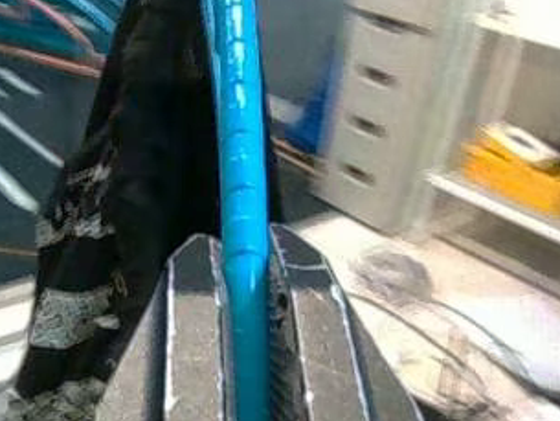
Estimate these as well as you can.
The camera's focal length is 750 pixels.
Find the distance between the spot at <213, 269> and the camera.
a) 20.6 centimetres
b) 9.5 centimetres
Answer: b
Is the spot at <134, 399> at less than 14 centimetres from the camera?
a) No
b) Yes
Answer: b
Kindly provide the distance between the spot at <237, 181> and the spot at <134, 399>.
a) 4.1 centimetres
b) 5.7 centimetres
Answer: a
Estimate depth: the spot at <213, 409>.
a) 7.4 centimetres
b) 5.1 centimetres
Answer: a
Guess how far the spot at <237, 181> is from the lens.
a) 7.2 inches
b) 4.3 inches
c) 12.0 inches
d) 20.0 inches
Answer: b
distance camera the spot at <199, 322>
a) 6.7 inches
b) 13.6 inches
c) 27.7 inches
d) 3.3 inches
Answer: d
